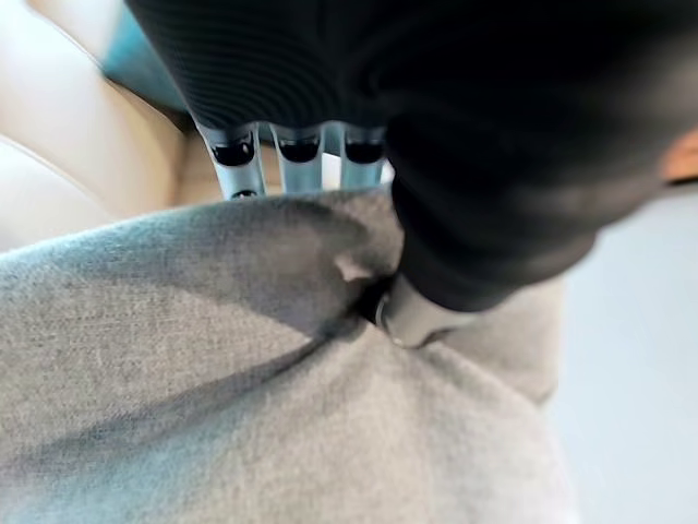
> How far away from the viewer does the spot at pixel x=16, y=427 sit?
0.079 metres from the camera.
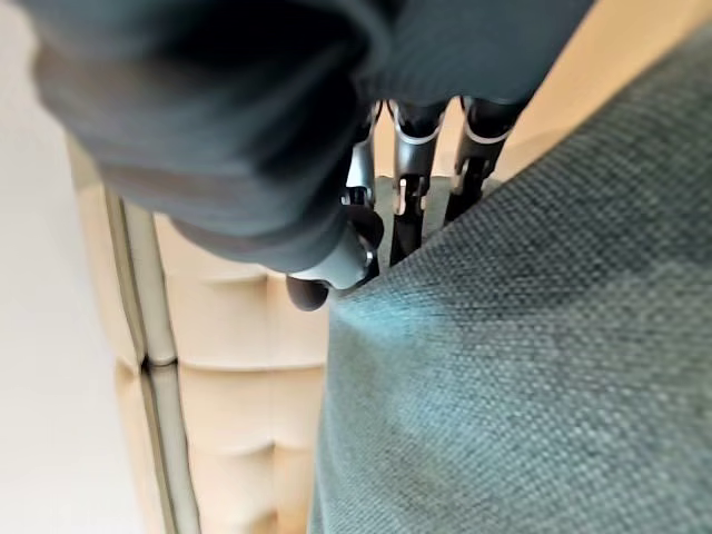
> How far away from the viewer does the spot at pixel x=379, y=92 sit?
0.068 metres from the camera.
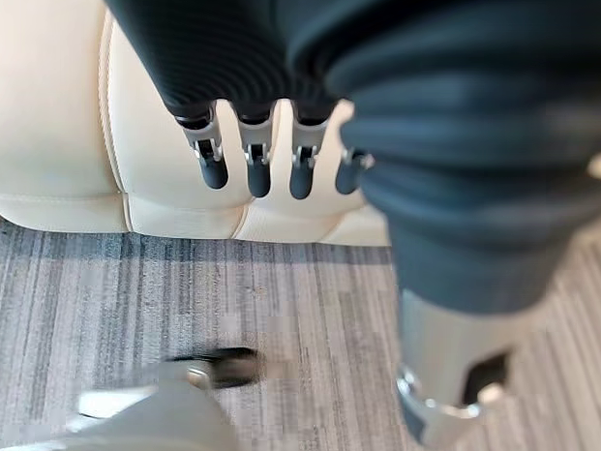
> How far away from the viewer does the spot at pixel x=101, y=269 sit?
0.617 metres from the camera.
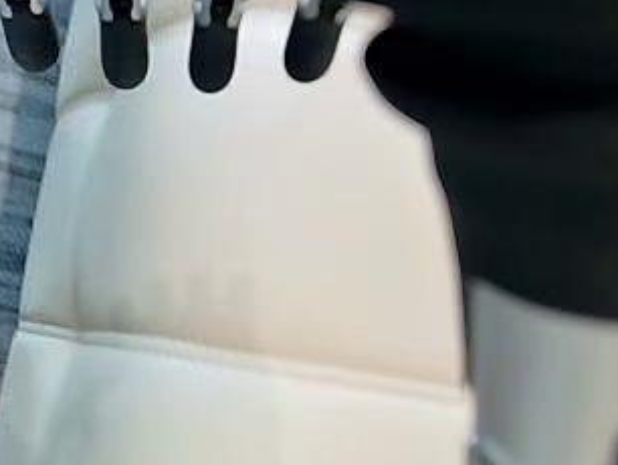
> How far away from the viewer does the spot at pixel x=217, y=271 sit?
0.326 metres from the camera.
